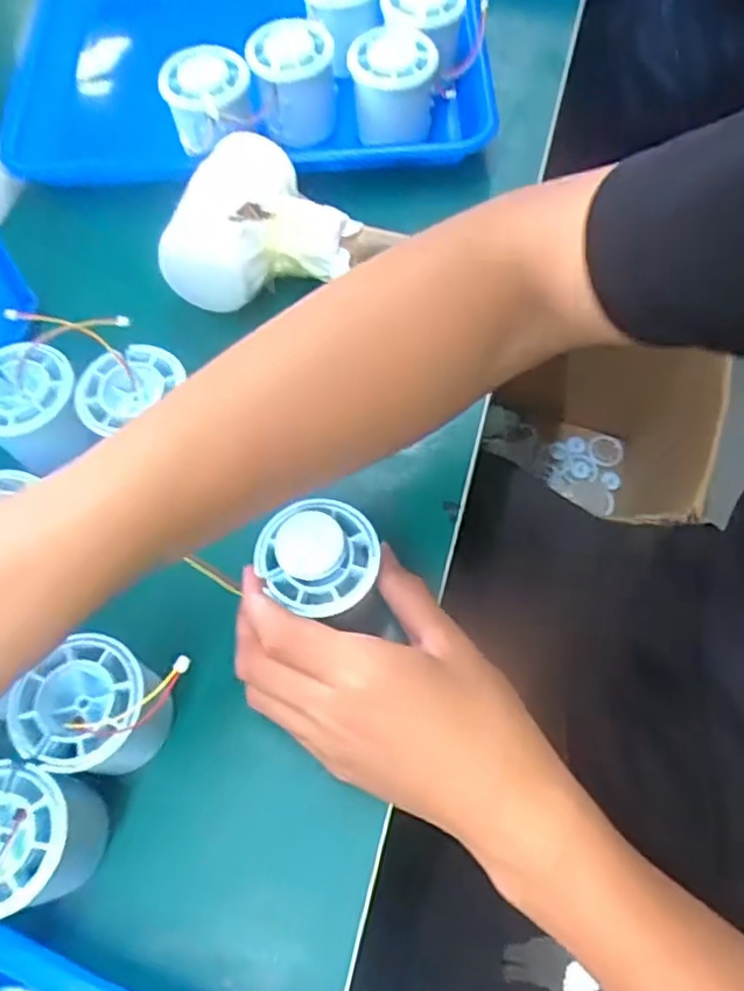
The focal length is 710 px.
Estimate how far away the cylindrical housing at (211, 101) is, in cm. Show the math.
Edges: (173, 53), (212, 148)
Real size ≈ 6.8 cm
Apparent size = √((212 − 173)² + (148 − 53)²) = 103 px
Depth = focal length × real size ÷ apparent size = 710 × 6.8 ÷ 103 = 46.9 cm
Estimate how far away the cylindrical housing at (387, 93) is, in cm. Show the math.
Edges: (393, 26), (393, 145)
Real size ≈ 7.9 cm
Apparent size = 145 − 26 = 119 px
Depth = focal length × real size ÷ apparent size = 710 × 7.9 ÷ 119 = 47.1 cm
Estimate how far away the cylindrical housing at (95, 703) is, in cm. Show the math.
Edges: (0, 703), (173, 703)
Real size ≈ 7.6 cm
Apparent size = 173 − 0 = 173 px
Depth = focal length × real size ÷ apparent size = 710 × 7.6 ÷ 173 = 31.2 cm
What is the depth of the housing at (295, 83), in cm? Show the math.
Edges: (289, 18), (290, 149)
Real size ≈ 8.9 cm
Apparent size = √((290 − 289)² + (149 − 18)²) = 131 px
Depth = focal length × real size ÷ apparent size = 710 × 8.9 ÷ 131 = 48.2 cm
